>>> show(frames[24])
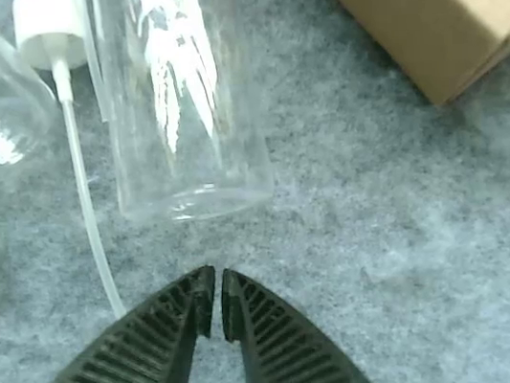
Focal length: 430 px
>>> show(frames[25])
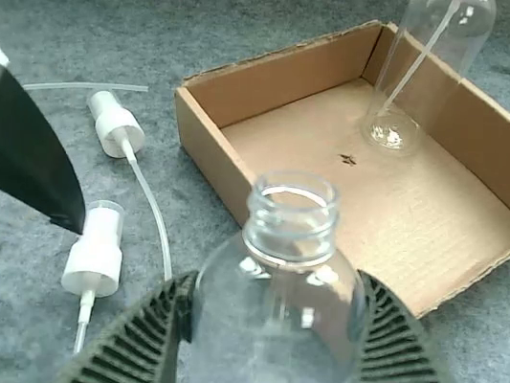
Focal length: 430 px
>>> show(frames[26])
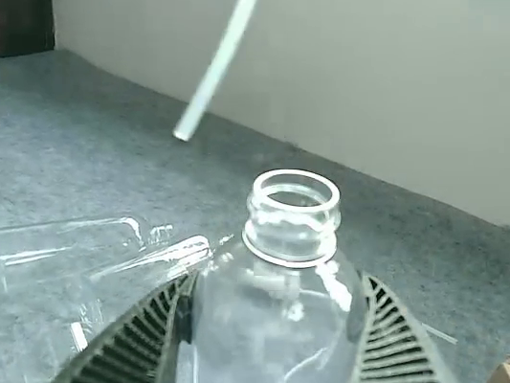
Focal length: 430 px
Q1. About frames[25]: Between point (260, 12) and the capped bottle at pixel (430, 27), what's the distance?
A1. Straight-line distance, point (260, 12) to the capped bottle at pixel (430, 27): 17.6 cm.

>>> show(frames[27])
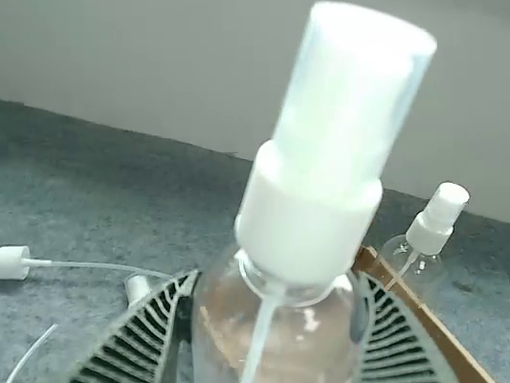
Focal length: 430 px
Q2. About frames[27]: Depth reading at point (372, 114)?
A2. The camera is separated from point (372, 114) by 6.9 cm.

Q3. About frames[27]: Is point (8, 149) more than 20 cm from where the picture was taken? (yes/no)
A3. Yes.

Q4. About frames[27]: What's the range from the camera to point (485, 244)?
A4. Point (485, 244) has a depth from the camera of 47.5 cm.

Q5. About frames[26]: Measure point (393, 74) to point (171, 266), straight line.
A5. The distance of point (393, 74) from point (171, 266) is about 30.0 cm.

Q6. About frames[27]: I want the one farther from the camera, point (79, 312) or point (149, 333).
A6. Of point (79, 312) and point (149, 333), the more remote from the camera is point (79, 312).

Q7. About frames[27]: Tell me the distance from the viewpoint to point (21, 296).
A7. The z-distance from the camera to point (21, 296) is 30.1 cm.

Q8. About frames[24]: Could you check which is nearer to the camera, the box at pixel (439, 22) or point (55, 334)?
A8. Between the box at pixel (439, 22) and point (55, 334), the lens is nearest to the box at pixel (439, 22).

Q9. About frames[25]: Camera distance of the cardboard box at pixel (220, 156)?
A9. In camera coordinates, the cardboard box at pixel (220, 156) has a depth of 21.1 cm.

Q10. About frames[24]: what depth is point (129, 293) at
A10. Looking through the camera, point (129, 293) is about 13.9 cm away.

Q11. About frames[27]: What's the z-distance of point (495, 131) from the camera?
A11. Point (495, 131) sits 46.5 cm from the camera.

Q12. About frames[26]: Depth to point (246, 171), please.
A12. The distance between the camera and point (246, 171) comes out to 46.8 cm.

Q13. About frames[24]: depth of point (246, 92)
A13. The distance from the camera to point (246, 92) is 15.0 cm.

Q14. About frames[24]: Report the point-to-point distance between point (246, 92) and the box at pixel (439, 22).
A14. In the real scene, point (246, 92) and the box at pixel (439, 22) are separated by 6.3 cm, point to point.

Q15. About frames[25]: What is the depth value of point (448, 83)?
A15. Relative to the camera, point (448, 83) sits at a depth of 23.5 cm.

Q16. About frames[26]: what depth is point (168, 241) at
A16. The camera sees point (168, 241) at a depth of 34.3 cm.

